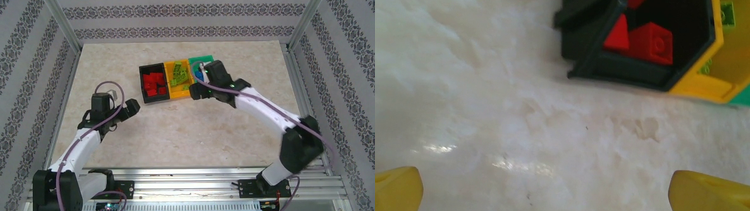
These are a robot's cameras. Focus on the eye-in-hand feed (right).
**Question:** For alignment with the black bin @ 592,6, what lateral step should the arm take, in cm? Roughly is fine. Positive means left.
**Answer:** -3

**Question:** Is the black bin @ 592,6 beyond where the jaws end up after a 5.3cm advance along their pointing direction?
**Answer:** yes

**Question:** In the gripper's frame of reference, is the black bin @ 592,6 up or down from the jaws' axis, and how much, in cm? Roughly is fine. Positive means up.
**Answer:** +5

